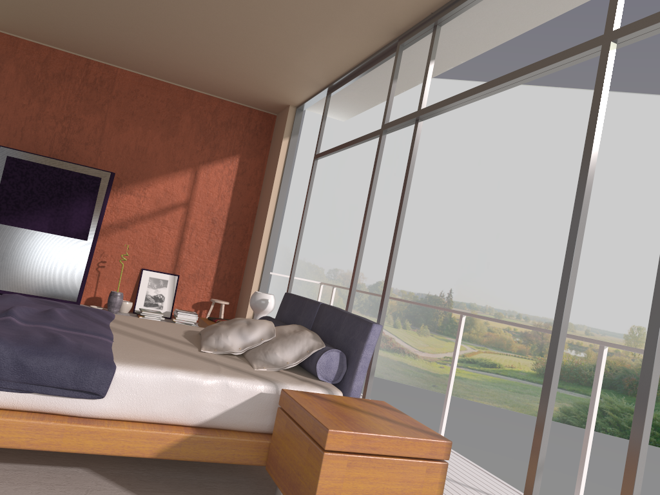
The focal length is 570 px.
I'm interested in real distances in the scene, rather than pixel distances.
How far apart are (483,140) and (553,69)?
834 inches

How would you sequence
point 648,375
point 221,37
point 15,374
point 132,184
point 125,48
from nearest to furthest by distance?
1. point 648,375
2. point 15,374
3. point 221,37
4. point 125,48
5. point 132,184

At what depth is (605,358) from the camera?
10.3 ft

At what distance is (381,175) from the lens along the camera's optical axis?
79.6 ft

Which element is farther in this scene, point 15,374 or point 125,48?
point 125,48

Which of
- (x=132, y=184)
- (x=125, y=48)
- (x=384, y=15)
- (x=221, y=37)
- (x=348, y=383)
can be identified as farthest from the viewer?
(x=132, y=184)

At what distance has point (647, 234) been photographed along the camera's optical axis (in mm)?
20951

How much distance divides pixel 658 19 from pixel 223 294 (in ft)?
19.6

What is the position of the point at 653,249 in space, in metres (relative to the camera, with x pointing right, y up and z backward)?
(11.78, -0.08, -20.84)

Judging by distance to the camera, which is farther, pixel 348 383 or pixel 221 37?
pixel 221 37

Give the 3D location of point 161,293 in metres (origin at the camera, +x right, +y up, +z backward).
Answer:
(-2.08, -0.57, -7.06)

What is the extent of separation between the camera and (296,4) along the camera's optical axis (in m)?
4.41

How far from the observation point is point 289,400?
2.61 meters

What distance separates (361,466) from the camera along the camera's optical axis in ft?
7.24

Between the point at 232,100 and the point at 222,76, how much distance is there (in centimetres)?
90

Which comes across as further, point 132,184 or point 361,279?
point 361,279

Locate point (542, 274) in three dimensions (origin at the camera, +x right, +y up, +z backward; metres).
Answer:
(8.13, -1.02, -21.89)

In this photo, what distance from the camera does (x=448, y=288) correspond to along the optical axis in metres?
22.9

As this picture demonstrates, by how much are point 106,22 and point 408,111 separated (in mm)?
19792

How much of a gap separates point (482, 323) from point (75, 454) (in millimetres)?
20836

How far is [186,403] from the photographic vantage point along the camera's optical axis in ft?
8.74

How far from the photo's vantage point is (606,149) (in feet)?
71.3

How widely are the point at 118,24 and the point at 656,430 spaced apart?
854 inches
